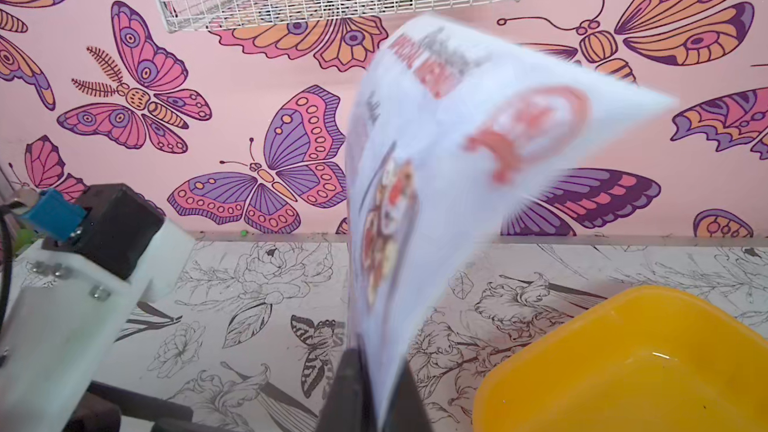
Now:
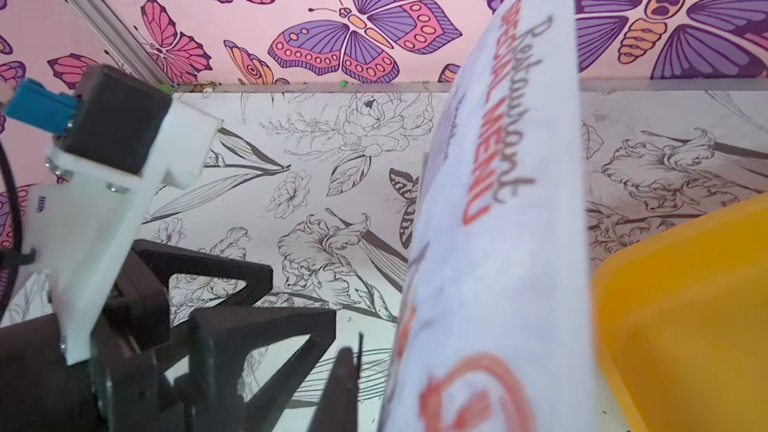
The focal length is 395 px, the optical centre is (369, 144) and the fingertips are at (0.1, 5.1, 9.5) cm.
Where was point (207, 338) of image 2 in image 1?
out of view
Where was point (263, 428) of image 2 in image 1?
out of view
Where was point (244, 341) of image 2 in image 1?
out of view
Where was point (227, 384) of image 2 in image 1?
out of view
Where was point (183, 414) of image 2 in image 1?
out of view
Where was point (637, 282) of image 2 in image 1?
[510, 398]
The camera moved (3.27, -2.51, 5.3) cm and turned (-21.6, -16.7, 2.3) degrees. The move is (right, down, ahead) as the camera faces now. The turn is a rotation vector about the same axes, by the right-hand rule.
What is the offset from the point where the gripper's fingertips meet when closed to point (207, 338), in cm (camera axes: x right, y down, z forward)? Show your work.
Same point in image 1: out of view, so can't triangulate
Estimated depth ≈ 13.4 cm
Right of the camera ≈ -5.5 cm
Down from the camera ≈ 6.1 cm
From the fingertips = (right, down, depth) - fingertips = (-5.5, 6.1, 13.4) - (0.1, 5.1, 9.5) = (-5.6, 1.0, 3.9) cm
Between the fingers? no
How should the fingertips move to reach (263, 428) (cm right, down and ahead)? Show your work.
Same point in image 1: out of view, so can't triangulate
Estimated depth ≈ 15.9 cm
Right of the camera ≈ -4.3 cm
Down from the camera ≈ 10.6 cm
From the fingertips = (right, down, depth) - fingertips = (-4.3, 10.6, 15.9) - (0.1, 5.1, 9.5) = (-4.4, 5.5, 6.4) cm
Between the fingers? no
